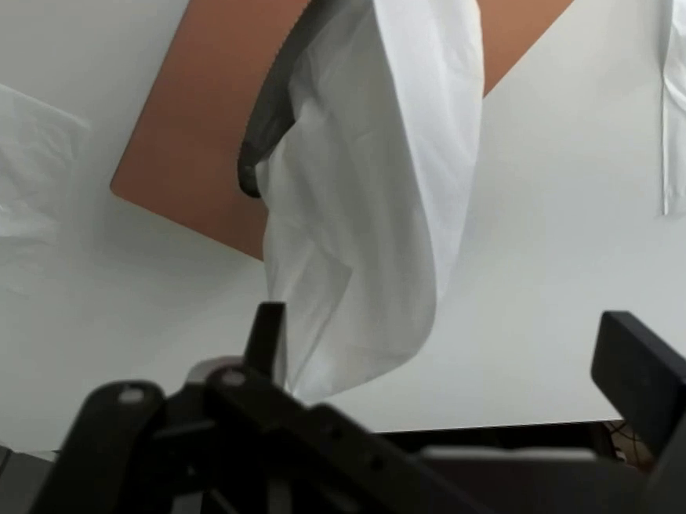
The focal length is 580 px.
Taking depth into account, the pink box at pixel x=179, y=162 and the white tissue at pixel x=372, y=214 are 11.7 centimetres apart.
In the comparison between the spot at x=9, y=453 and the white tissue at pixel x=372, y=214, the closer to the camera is the white tissue at pixel x=372, y=214.
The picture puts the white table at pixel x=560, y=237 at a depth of 45.3 centimetres.
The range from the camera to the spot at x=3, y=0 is 33.9 centimetres.
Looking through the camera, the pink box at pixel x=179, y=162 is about 26.1 centimetres away.
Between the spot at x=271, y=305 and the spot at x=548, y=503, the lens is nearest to the spot at x=548, y=503.
